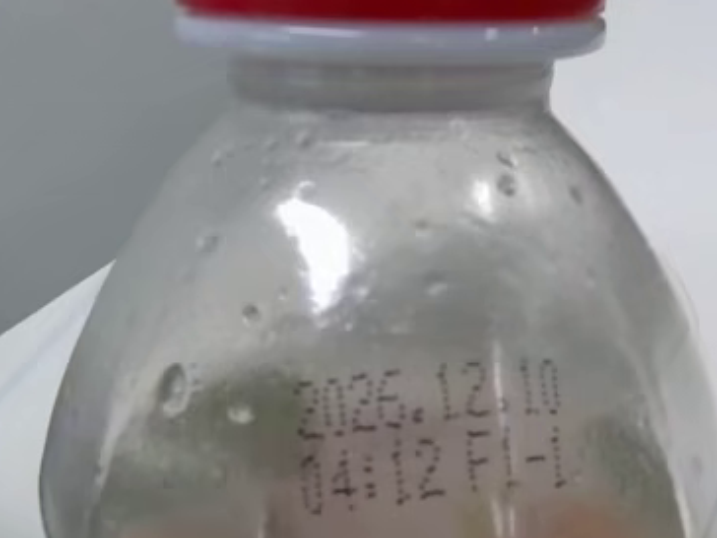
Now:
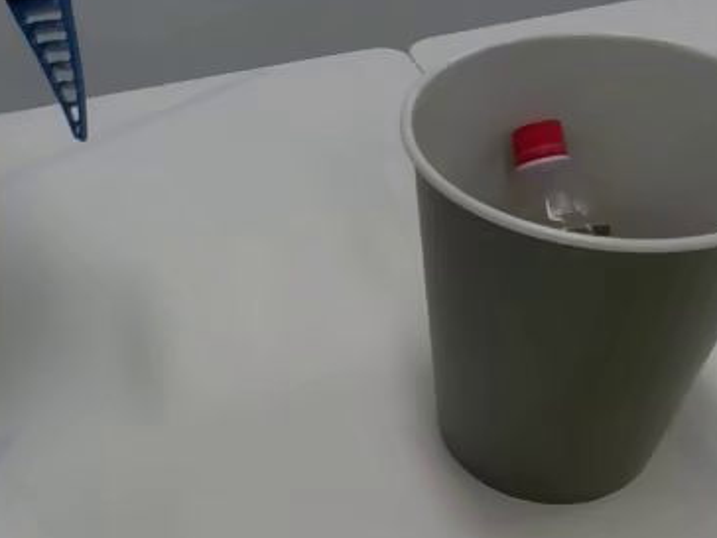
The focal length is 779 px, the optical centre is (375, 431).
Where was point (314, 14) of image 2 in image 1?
[190, 118]
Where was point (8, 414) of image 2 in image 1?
out of view
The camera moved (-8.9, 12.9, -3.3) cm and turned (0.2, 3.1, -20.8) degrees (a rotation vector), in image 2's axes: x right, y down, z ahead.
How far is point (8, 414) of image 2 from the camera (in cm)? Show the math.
Same point in image 1: out of view, so can't triangulate
Depth by eye ~ 56.1 cm
